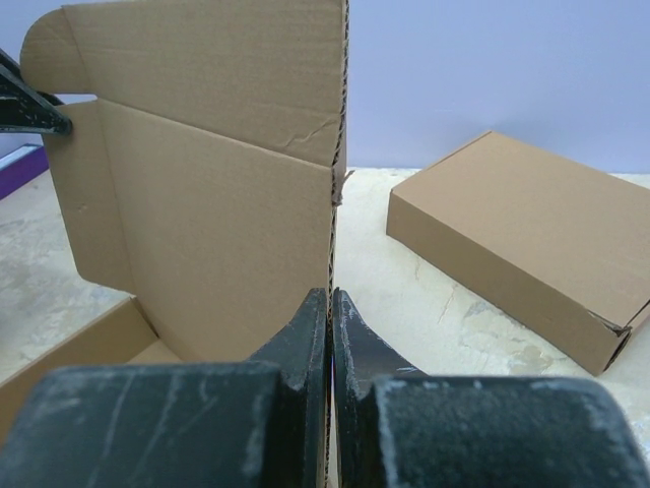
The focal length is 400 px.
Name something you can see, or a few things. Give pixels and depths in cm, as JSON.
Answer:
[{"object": "cardboard", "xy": [204, 203], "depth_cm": 21.6}]

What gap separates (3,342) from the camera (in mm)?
439

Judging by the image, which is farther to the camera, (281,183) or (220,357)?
(220,357)

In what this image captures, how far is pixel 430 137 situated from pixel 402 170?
0.06 m

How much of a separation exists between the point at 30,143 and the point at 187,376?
0.90 meters

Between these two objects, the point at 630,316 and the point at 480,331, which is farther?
the point at 480,331

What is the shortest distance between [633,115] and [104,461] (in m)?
0.61

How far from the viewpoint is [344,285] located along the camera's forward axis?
442 mm

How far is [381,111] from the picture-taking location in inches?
21.39

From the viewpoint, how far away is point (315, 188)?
149 mm

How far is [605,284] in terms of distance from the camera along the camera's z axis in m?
0.32

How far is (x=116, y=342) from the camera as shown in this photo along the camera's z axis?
1.209ft

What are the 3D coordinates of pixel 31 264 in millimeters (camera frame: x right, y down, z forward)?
(-406, 20, 532)

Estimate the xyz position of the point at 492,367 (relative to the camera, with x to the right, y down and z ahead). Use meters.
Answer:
(0.141, 0.104, 0.351)

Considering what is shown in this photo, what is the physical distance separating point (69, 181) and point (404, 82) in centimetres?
39.3

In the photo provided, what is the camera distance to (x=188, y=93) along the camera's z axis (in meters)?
0.18

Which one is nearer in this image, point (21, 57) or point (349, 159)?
point (21, 57)

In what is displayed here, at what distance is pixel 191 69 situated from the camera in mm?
175
